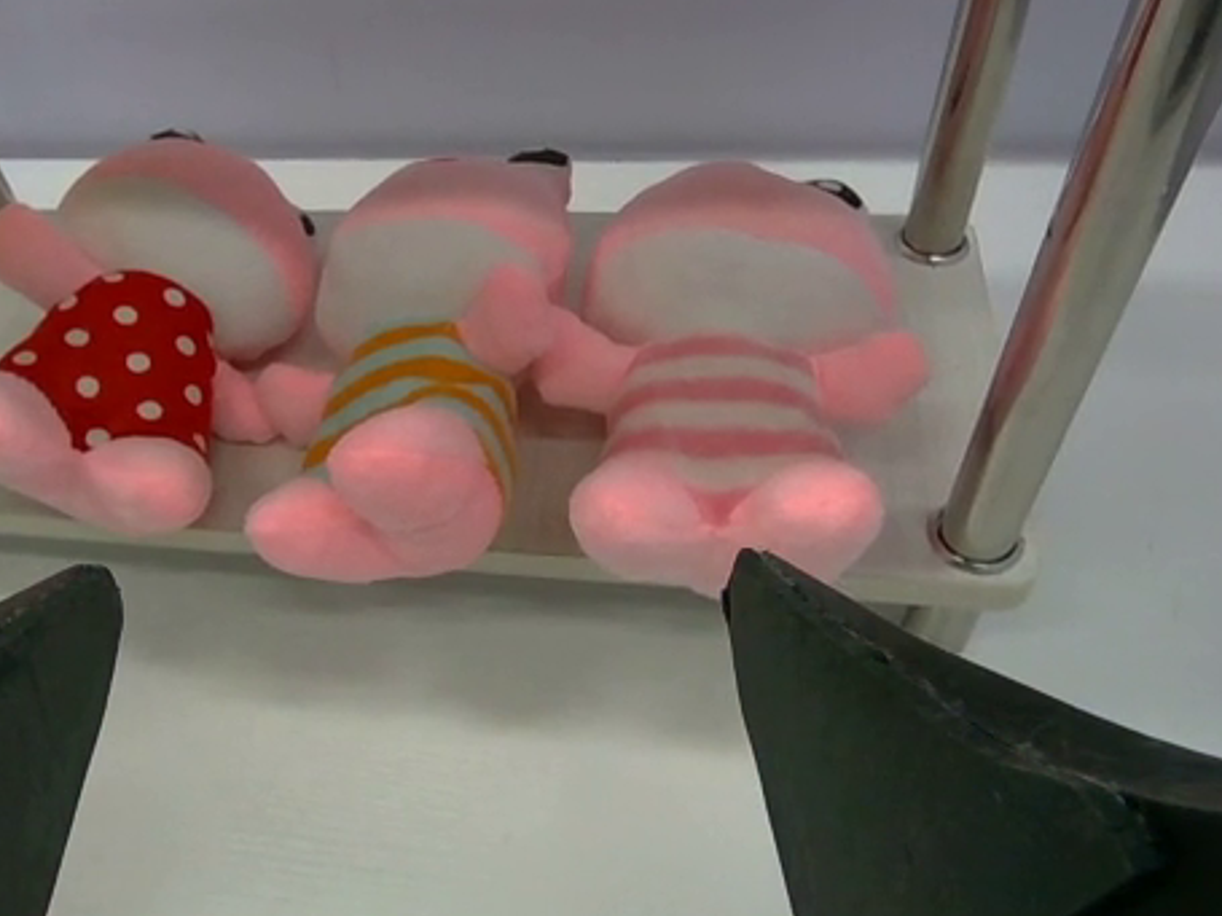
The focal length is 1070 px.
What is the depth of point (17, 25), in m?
0.662
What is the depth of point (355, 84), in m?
0.647
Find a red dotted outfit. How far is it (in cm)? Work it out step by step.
Position in the image: (119, 358)
Edges: (7, 356), (216, 365)
Apparent size = √((216 - 7)² + (365 - 356)²) = 209 px
Actual size ≈ 7.5 cm
Depth = focal length · actual size / apparent size = 1070 · 7.5 / 209 = 38.4 cm
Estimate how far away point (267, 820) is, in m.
0.402
